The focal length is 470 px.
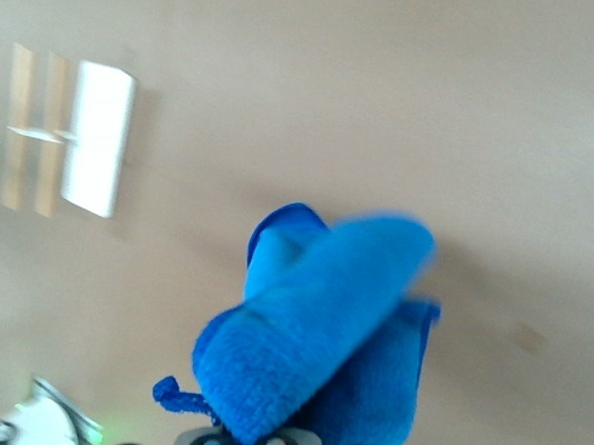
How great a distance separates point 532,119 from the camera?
0.480m

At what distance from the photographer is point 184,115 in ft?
2.286

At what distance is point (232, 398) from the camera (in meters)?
0.133

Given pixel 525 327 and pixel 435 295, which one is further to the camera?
pixel 435 295

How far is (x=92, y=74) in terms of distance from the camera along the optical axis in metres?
0.783

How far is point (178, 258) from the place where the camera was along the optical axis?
71.6 cm

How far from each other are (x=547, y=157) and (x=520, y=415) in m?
0.273

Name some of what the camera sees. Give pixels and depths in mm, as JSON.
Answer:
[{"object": "rack", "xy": [101, 141], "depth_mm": 782}, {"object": "fluffy towel", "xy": [323, 323], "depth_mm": 162}]

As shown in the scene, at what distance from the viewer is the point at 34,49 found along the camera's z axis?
861 mm

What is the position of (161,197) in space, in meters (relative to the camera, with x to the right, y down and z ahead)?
(-0.210, -0.039, 0.726)

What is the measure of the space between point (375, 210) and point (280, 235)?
0.288m

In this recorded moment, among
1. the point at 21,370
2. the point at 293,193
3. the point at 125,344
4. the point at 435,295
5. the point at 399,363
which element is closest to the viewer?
the point at 399,363

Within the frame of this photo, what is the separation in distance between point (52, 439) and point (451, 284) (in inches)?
30.56

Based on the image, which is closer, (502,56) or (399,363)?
(399,363)

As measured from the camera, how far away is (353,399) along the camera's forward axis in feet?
0.552

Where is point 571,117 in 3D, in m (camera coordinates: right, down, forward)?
(0.268, -0.103, 0.463)

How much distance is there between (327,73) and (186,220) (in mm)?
298

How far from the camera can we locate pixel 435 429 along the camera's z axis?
0.539 m
